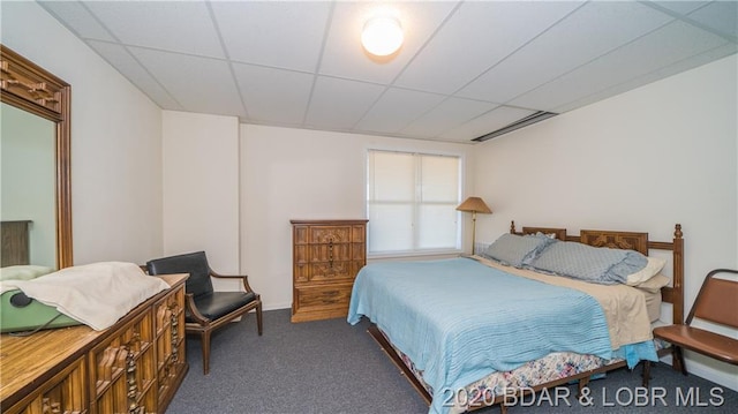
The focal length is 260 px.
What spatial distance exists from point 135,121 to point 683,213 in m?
4.80

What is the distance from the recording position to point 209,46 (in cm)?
177

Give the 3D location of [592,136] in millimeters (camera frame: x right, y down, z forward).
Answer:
(2341, -738, 2775)

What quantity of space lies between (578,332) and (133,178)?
12.4 ft

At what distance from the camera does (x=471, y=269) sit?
2814 mm

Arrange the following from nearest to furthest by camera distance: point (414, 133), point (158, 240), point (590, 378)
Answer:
point (590, 378) → point (158, 240) → point (414, 133)

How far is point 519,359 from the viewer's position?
163 cm

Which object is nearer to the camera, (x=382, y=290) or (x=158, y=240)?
(x=382, y=290)

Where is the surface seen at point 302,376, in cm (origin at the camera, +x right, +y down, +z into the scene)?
(-53, 136, 212)

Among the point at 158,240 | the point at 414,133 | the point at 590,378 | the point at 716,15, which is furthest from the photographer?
the point at 414,133

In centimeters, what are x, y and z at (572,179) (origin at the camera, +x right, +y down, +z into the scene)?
(229, -31, 297)

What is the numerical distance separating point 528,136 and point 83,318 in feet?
14.2

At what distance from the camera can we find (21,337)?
3.49ft

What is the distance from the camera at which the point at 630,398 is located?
1.88 metres

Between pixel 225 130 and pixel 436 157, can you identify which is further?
pixel 436 157

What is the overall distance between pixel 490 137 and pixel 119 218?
177 inches

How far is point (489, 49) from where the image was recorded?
1.79 meters

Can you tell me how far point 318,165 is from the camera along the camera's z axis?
3711 mm

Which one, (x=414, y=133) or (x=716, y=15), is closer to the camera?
(x=716, y=15)

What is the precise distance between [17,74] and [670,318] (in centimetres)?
470

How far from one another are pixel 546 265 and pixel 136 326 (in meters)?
3.28

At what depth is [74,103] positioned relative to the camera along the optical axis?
1.71 meters

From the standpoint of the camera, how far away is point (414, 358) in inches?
71.1
